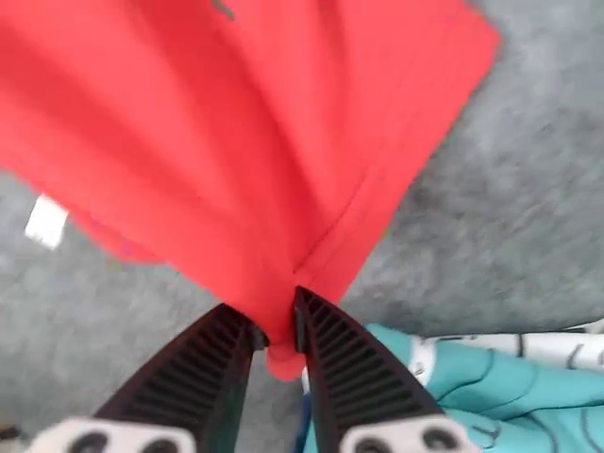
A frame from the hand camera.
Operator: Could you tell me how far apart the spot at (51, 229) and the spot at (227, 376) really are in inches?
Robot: 5.3
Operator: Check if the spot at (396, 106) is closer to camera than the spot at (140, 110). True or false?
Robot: false
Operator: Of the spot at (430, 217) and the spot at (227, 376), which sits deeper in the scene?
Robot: spot at (430, 217)
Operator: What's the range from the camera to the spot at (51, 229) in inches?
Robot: 7.2
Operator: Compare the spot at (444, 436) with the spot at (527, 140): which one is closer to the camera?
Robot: spot at (444, 436)
